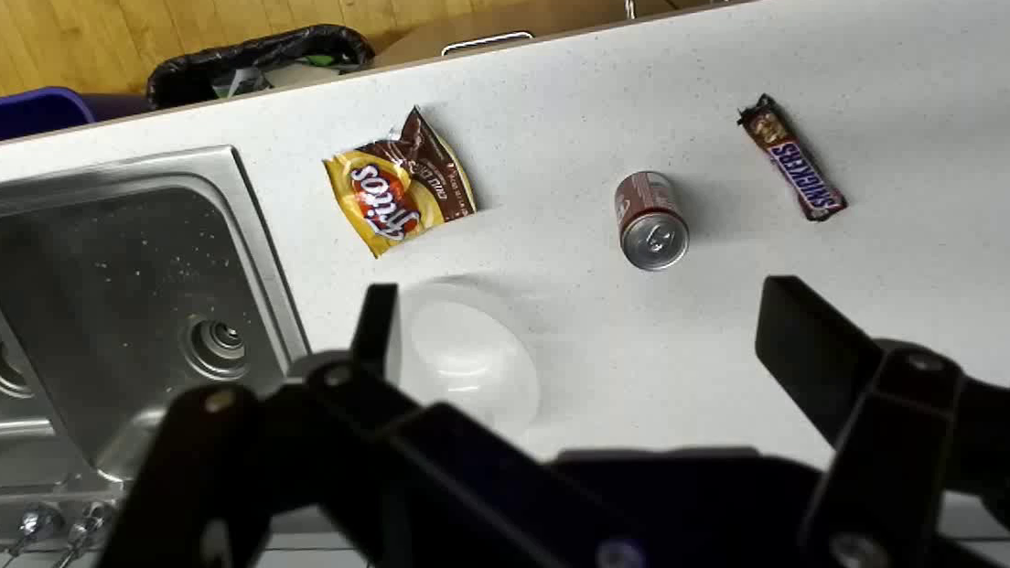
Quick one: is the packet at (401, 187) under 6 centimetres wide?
no
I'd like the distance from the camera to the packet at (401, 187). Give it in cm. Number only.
65.5
